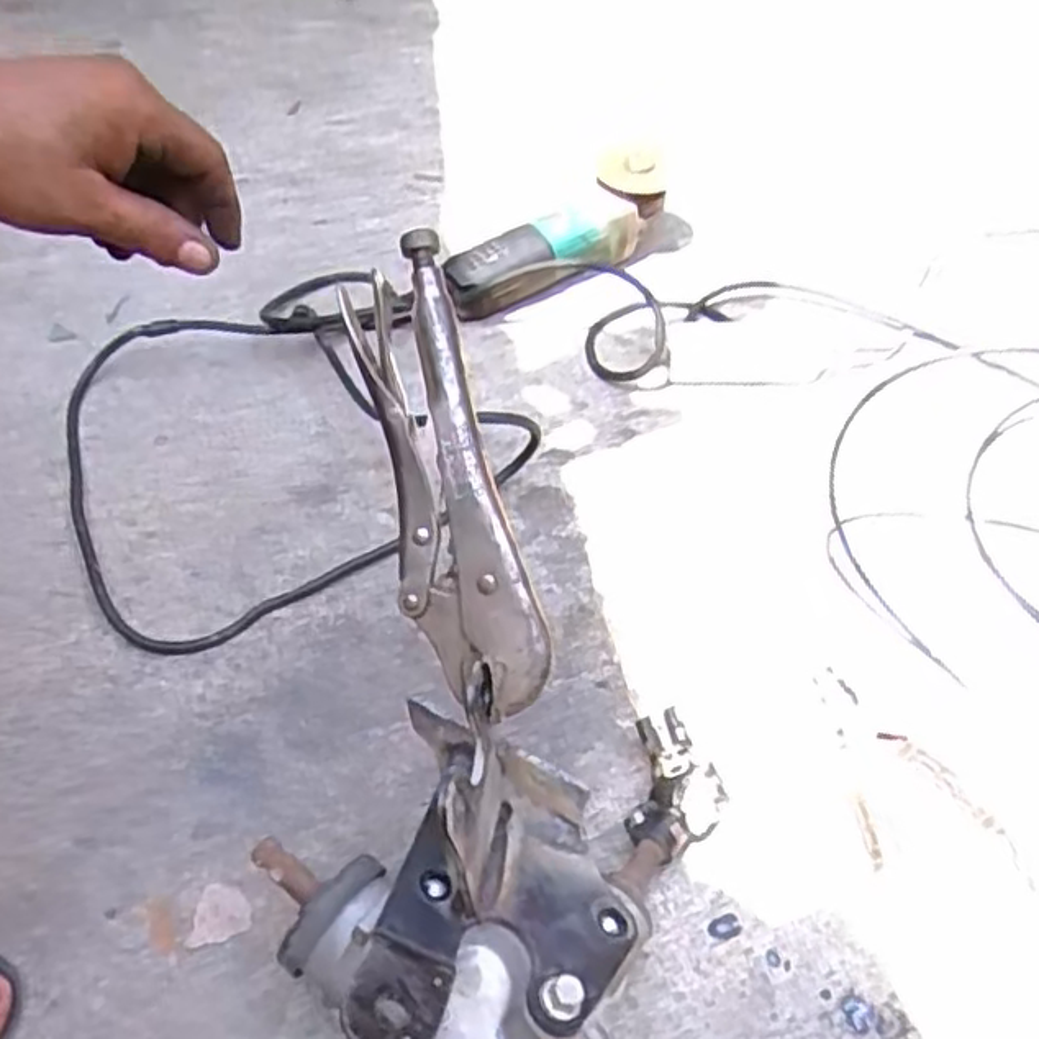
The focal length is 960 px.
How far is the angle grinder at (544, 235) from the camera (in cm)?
92.2
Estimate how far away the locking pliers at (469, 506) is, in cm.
42.8
